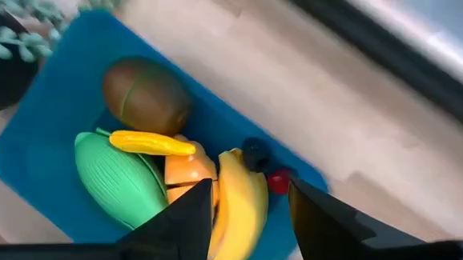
**Tell me the width of the thin yellow strip in the real world. (Unit: cm)**
Probably around 1.5 cm.

**What is the distance between the camera and the tub in cm?**
Its depth is about 18.5 cm.

**Compute the depth of the yellow banana in camera coordinates. (Unit: cm)**
That's 18.3 cm.

